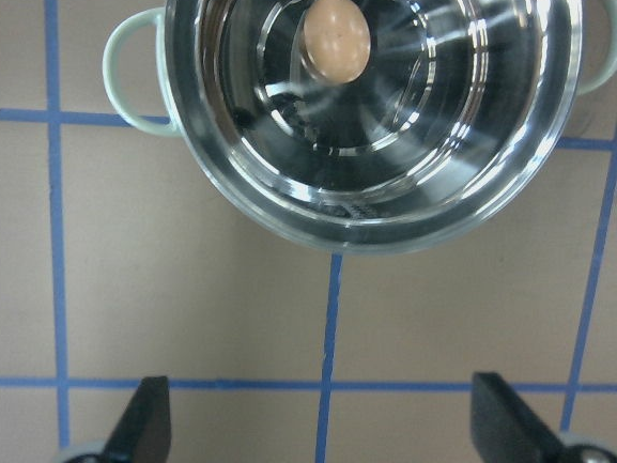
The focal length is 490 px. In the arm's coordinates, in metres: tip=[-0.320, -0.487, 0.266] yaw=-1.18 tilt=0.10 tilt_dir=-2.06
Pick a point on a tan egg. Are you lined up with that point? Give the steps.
Tan egg: pixel (335, 25)
Spot straight below the gripper: (272, 219)
Error right in the picture: about 0.038 m
Error up in the picture: about 0.145 m
Picture right, in the arm's axes = (cos(yaw), sin(yaw)) = (cos(-1.18), sin(-1.18)) = (0.381, -0.925)
Picture up, in the arm's axes = (-sin(yaw), cos(yaw)) = (0.925, 0.381)
Move = error right * picture right + error up * picture up = 0.038 * (0.381, -0.925) + 0.145 * (0.925, 0.381) = (0.149, 0.020) m
Target = tip + move = (-0.320, -0.487) + (0.149, 0.020) = (-0.171, -0.467) m
Distance to move = sqrt(0.149^2 + 0.020^2) = 0.150 m
Lined up (within 0.02 m)? 0.150 >= 0.02, so no
